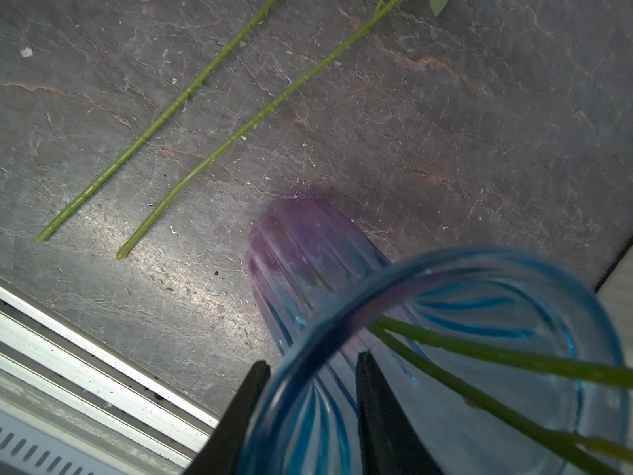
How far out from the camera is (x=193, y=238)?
0.250 metres

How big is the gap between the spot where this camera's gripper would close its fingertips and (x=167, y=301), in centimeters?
21.2

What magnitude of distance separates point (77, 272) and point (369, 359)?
270 mm

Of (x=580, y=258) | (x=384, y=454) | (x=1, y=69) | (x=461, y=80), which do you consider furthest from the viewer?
(x=580, y=258)

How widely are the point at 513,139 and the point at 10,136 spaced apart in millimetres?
493

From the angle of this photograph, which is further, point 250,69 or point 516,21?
point 516,21

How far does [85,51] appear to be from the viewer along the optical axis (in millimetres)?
207

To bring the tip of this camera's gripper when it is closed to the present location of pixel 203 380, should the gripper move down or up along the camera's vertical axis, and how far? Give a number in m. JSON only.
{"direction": "down", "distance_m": 0.089}

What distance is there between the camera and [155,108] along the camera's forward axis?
225mm

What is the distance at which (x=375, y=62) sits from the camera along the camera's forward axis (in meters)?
0.264

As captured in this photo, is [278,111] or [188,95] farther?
[278,111]

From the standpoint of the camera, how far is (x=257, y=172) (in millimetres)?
254

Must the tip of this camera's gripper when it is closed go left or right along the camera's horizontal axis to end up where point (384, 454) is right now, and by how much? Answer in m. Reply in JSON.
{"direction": "right", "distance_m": 0.018}

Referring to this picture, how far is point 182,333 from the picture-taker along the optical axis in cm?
26.2

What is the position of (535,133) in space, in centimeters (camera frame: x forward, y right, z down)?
(32.3, 26.2, -11.7)

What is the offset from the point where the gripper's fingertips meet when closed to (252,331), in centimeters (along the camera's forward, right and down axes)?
(18.2, -6.5, 4.3)

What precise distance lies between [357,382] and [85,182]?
0.867 ft

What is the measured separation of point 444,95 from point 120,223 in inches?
13.58

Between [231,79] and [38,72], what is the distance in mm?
150

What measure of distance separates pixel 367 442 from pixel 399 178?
256 millimetres

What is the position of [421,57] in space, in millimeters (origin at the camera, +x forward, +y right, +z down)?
(275, 109, -175)

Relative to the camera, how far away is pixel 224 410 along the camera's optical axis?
285 millimetres

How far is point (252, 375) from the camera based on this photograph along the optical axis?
0.084 meters

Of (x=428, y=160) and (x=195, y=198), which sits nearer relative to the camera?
(x=195, y=198)

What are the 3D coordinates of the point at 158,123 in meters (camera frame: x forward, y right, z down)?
(0.221, -0.135, -0.091)

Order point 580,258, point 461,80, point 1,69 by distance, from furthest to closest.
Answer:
point 580,258, point 461,80, point 1,69

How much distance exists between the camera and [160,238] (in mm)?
243
